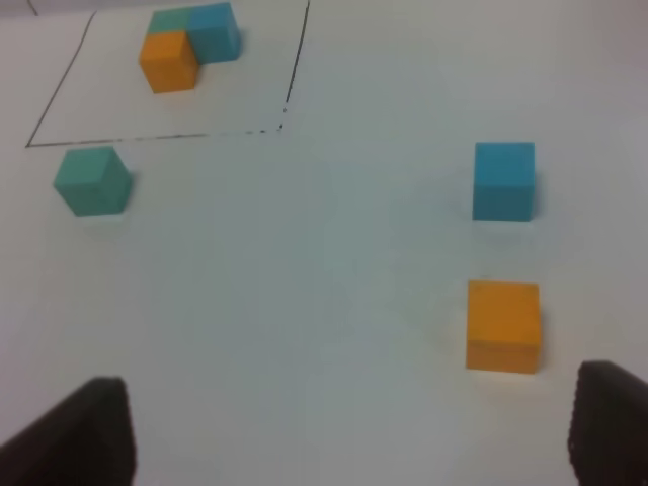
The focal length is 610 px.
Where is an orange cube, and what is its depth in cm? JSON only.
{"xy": [503, 326], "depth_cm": 35.3}
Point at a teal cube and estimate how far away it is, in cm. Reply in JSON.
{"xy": [92, 181], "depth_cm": 47.4}
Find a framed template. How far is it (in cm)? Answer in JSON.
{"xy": [206, 130], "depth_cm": 55.2}
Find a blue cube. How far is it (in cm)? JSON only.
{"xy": [503, 181], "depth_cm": 41.5}
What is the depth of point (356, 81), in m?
0.56
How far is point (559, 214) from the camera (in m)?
0.44
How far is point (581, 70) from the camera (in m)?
0.53
